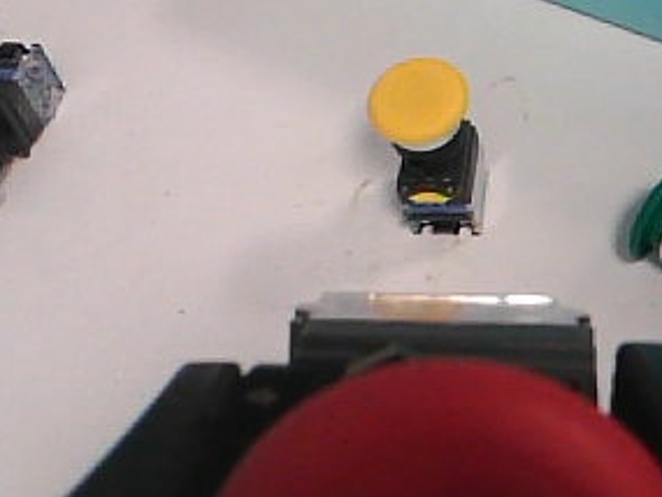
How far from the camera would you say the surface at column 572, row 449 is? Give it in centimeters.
approximately 8.0 centimeters
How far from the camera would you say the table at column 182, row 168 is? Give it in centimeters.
approximately 51.6 centimeters
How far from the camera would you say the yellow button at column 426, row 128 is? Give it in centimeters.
approximately 39.9 centimeters
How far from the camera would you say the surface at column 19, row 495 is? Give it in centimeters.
approximately 45.6 centimeters
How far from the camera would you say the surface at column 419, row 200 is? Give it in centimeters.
approximately 43.1 centimeters
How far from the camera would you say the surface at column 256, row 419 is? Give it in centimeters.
approximately 10.9 centimeters
